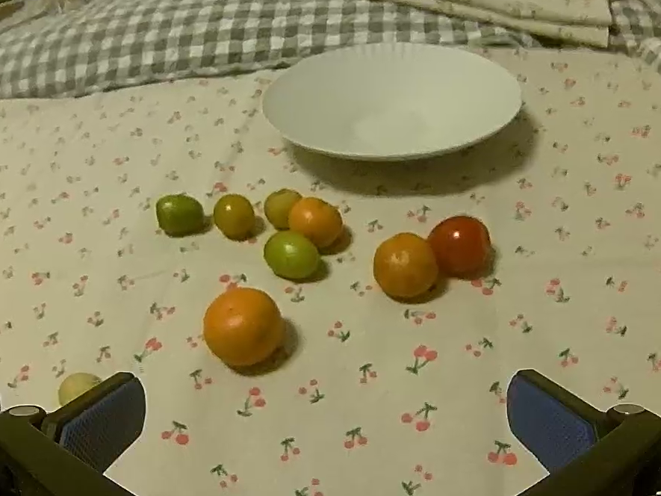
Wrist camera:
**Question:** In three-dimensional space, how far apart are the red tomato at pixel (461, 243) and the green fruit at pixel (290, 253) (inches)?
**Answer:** 3.9 in

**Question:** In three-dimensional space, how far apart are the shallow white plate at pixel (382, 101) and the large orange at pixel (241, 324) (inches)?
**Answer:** 11.6 in

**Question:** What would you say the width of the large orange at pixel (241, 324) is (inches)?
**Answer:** 1.6 in

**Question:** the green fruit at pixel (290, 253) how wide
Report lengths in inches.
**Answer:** 1.3 in

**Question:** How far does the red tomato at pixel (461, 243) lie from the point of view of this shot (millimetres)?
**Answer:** 314 mm

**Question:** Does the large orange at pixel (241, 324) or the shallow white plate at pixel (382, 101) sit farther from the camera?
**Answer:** the shallow white plate

